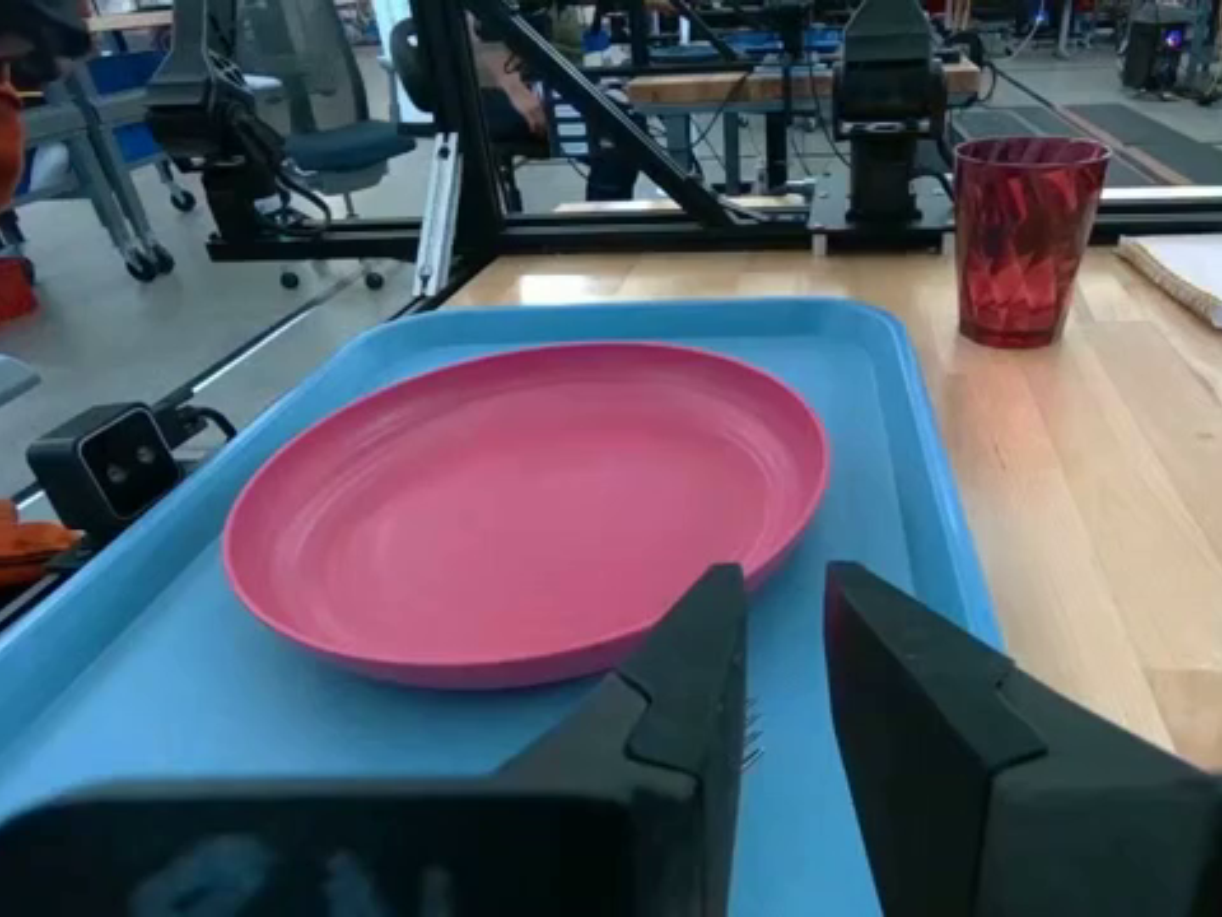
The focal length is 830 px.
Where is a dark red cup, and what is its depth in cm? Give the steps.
Position in the image: (1027, 235)
Endpoints: (1029, 136), (1029, 347)
Size in the image = 347 − 136 = 211 px
Real size ≈ 12.9 cm
Depth = focal length × real size ÷ size in the image = 830 × 12.9 ÷ 211 = 50.7 cm
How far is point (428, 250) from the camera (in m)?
0.69
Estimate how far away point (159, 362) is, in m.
2.72
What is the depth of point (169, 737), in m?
0.28
